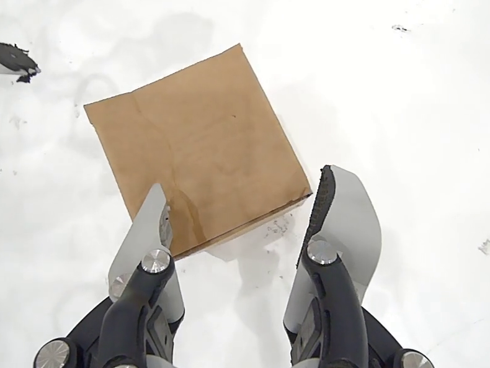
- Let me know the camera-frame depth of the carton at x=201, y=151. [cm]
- Approximately 13.0 centimetres
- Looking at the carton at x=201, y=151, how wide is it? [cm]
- Approximately 7.4 centimetres
